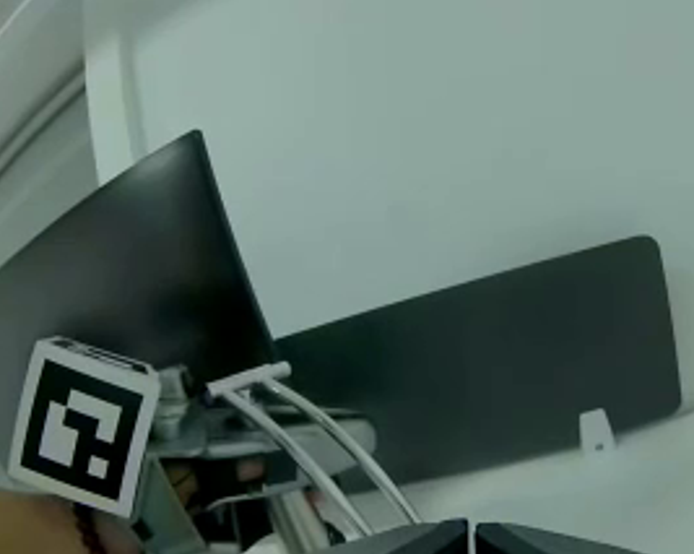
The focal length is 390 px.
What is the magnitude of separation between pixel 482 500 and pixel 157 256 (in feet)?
1.41

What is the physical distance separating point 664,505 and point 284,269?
1.777 ft

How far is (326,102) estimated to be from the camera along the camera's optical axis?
531mm

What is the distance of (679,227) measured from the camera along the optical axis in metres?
0.38

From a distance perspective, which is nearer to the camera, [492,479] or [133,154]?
[492,479]

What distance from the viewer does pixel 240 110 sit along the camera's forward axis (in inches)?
22.69

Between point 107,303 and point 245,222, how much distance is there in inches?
9.13

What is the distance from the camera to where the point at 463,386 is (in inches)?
17.35

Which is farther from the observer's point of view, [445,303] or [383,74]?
[383,74]

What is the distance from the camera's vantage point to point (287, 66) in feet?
1.79

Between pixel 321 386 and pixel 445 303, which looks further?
pixel 321 386

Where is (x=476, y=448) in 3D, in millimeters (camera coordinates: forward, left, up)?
(445, -155, -217)

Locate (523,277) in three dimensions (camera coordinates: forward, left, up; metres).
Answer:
(0.405, -0.193, 0.003)

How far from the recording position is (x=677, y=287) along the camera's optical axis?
385 millimetres

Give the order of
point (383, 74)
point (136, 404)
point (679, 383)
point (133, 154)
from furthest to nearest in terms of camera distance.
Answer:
point (133, 154), point (383, 74), point (679, 383), point (136, 404)

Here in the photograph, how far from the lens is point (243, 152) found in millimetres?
579

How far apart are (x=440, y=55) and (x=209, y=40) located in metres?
0.36

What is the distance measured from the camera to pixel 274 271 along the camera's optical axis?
575 mm

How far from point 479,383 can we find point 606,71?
0.43 meters

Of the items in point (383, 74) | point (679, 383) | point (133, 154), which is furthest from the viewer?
point (133, 154)

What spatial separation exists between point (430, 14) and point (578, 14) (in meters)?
0.20

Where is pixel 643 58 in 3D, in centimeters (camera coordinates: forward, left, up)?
(38.2, -35.6, 30.0)

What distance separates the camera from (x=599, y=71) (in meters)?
0.41
